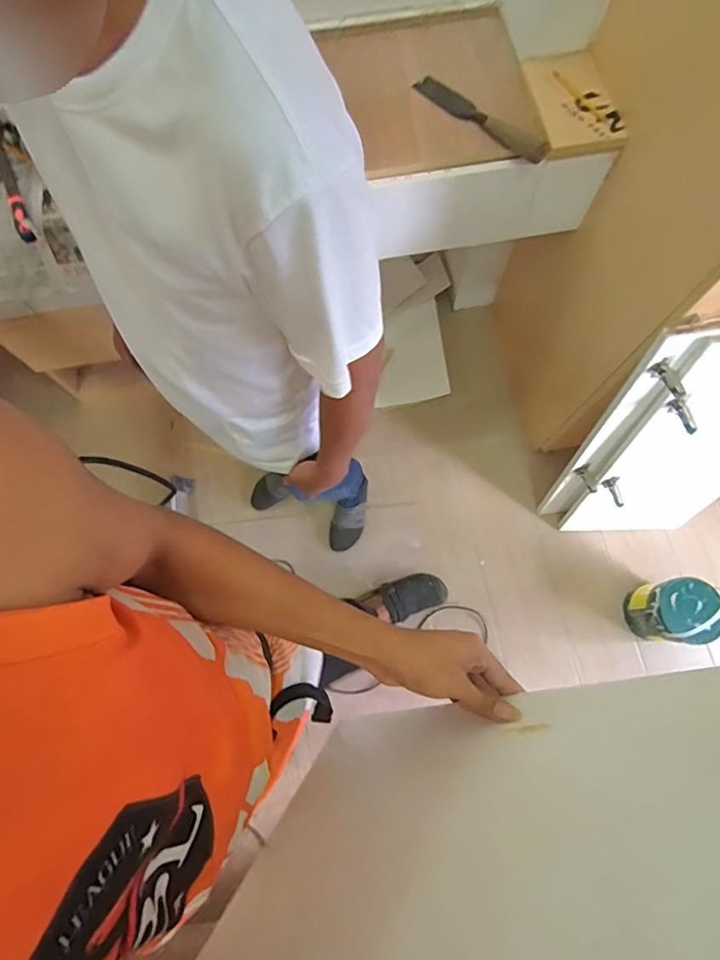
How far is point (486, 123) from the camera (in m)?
0.987
